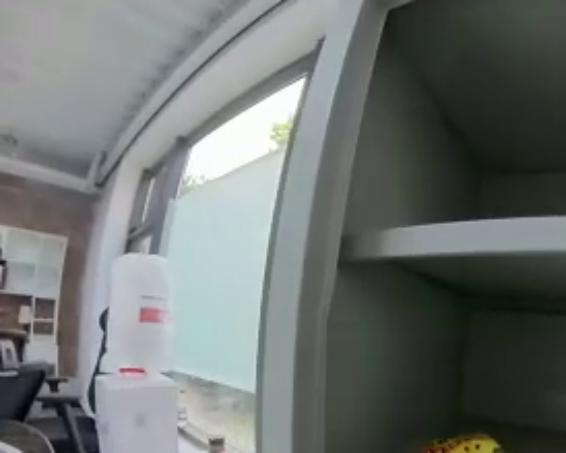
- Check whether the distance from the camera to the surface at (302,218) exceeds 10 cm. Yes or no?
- Yes
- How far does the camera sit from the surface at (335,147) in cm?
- 22.2 cm
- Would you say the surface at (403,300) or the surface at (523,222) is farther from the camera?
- The surface at (403,300)
